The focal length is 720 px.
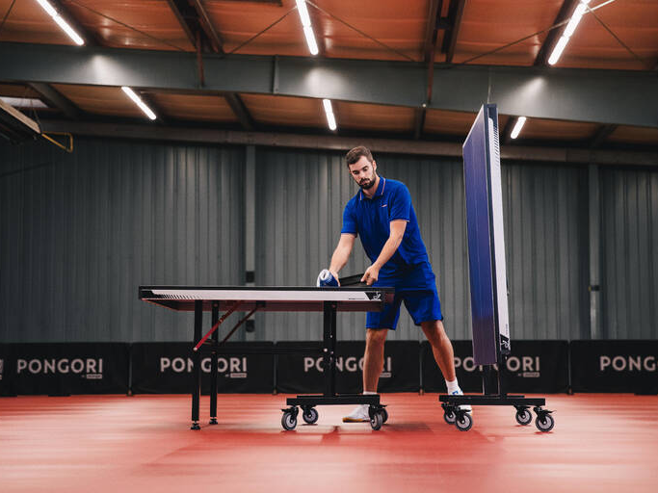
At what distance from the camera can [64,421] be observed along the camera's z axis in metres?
5.34

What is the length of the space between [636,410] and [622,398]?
2.52 m

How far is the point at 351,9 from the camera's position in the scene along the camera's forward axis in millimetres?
9889

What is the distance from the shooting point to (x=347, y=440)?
12.2ft

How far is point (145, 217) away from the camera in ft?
47.0

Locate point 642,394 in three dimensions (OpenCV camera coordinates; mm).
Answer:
(4254, 2009, 9811)

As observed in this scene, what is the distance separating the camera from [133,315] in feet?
46.3

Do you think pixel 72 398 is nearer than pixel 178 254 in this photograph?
Yes

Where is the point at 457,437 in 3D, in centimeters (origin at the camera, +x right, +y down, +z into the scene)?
(70, 105, 395)

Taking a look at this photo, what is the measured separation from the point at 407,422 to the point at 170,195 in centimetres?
1031

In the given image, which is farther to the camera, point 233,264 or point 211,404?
point 233,264

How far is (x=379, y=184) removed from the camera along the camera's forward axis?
4.89 meters

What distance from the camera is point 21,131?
39.2 ft

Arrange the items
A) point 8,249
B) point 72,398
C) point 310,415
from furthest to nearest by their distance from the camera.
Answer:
1. point 8,249
2. point 72,398
3. point 310,415

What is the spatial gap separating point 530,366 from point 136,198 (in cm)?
833

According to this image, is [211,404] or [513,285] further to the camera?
[513,285]

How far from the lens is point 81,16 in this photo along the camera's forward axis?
10.6 meters

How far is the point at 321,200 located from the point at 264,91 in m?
3.51

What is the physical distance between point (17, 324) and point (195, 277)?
3458 mm

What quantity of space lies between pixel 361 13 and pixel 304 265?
19.0 ft

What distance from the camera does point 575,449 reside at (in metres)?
3.48

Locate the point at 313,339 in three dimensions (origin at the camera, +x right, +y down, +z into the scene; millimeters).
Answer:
(-306, 1847, 14385)

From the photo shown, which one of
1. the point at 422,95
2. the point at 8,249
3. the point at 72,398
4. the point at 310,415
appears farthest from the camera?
the point at 8,249
